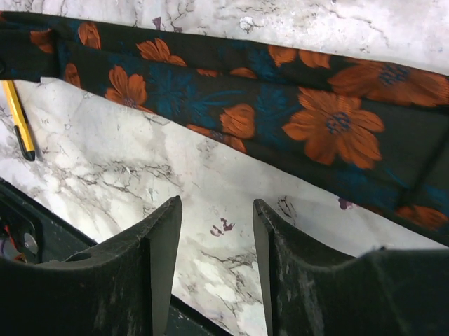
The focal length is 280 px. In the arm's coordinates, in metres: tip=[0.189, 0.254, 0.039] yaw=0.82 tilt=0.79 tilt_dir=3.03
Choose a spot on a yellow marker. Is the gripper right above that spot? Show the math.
Yellow marker: at (22, 131)
Where the gripper would land: (240, 190)
Offset right in the image ≈ -0.248 m
Offset up in the image ≈ 0.027 m
Image right, in the arm's axes = (cos(yaw), sin(yaw)) = (cos(0.82), sin(0.82)) = (0.682, 0.731)
Image up, in the arm's axes = (-sin(yaw), cos(yaw)) = (-0.731, 0.682)
Move = offset right × image right + offset up × image up = -0.248 × (0.682, 0.731) + 0.027 × (-0.731, 0.682) = (-0.189, -0.163) m
Goal = tip + move = (0.189, 0.254) + (-0.189, -0.163) = (0.000, 0.091) m
Distance to move = √((-0.189)² + (-0.163)²) = 0.250 m
Lined up (within 0.02 m)? 0.250 ≥ 0.02, so no
